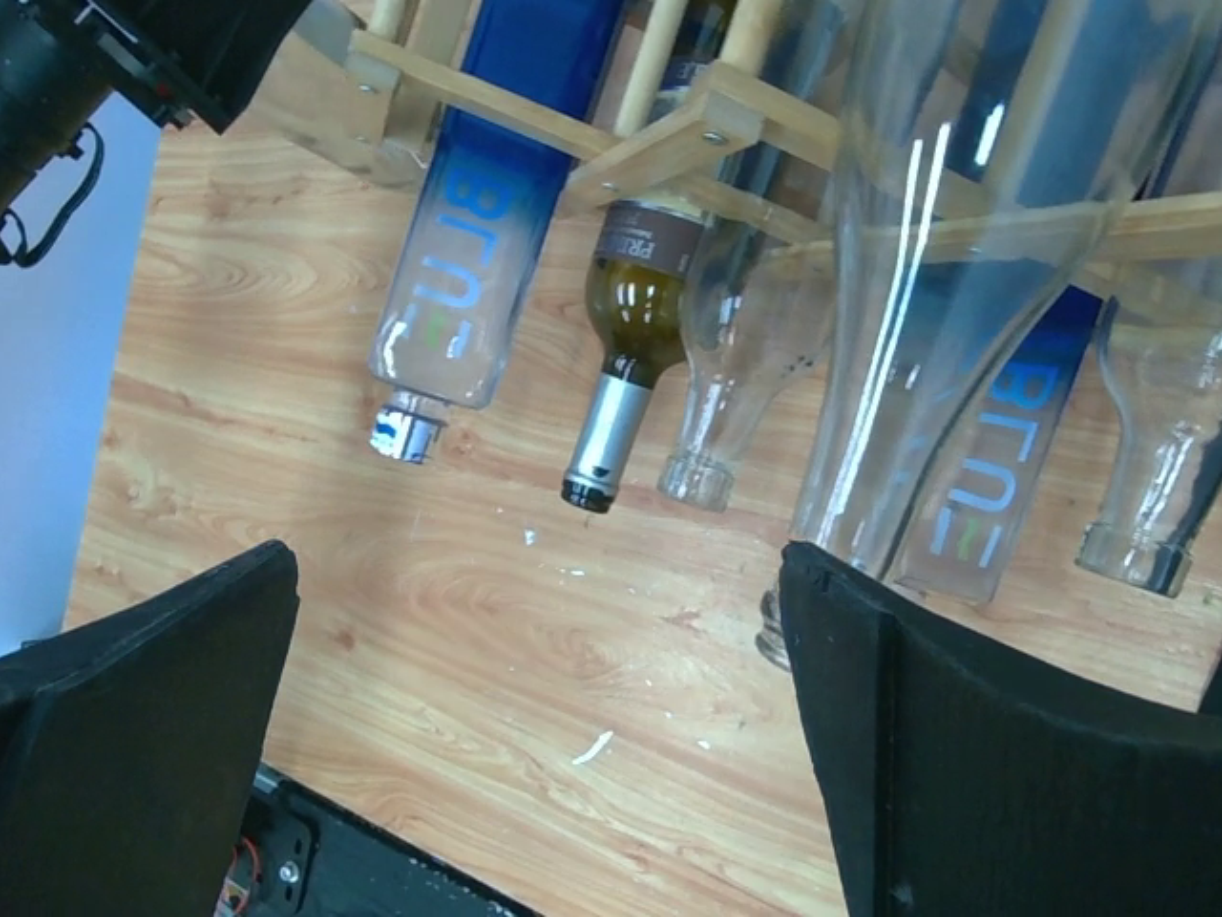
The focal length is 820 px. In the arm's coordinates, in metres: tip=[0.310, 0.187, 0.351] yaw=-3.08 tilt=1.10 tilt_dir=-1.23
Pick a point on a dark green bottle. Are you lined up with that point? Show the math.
Dark green bottle: at (652, 224)
Going straight down, the gripper lands at: (850, 579)
Offset right in the image ≈ -0.060 m
Offset up in the image ≈ 0.162 m
Image right, in the arm's axes = (cos(yaw), sin(yaw)) = (cos(-3.08), sin(-3.08)) = (-0.998, -0.062)
Image up, in the arm's axes = (-sin(yaw), cos(yaw)) = (0.062, -0.998)
Move = offset right · image right + offset up · image up = -0.060 · (-0.998, -0.062) + 0.162 · (0.062, -0.998) = (0.070, -0.158) m
Target = tip + move = (0.310, 0.187) + (0.070, -0.158) = (0.380, 0.029) m
Length of the move = √(0.070² + (-0.158)²) = 0.173 m
Lined up (within 0.02 m)? 0.173 ≥ 0.02, so no
